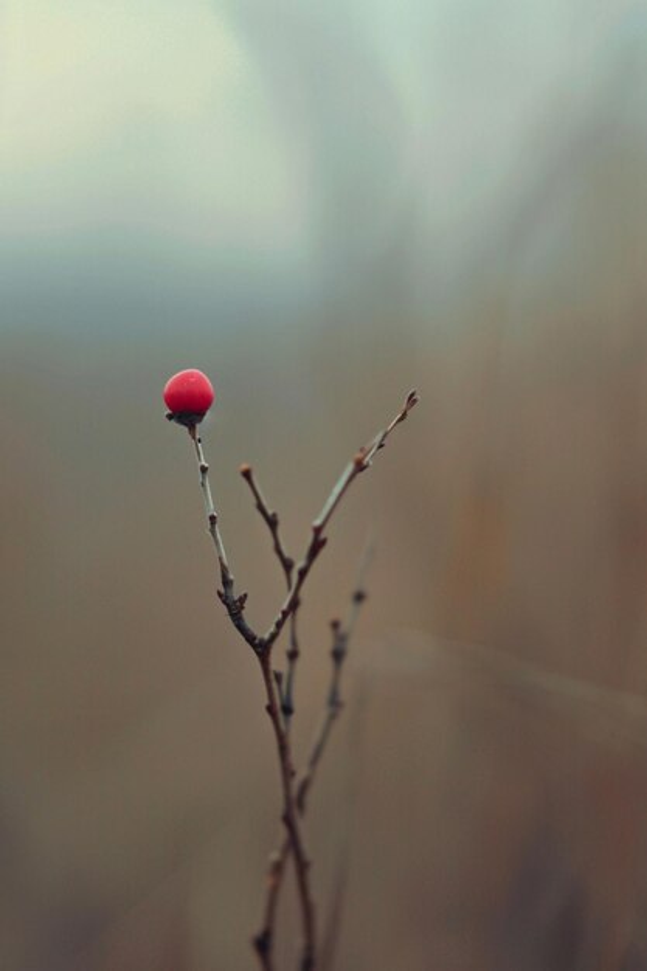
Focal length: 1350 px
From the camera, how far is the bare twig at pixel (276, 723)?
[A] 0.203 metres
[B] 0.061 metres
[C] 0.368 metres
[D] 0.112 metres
A
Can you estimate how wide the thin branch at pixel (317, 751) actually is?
0.002 metres
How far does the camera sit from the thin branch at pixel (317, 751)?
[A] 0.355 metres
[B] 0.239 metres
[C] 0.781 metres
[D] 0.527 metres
B
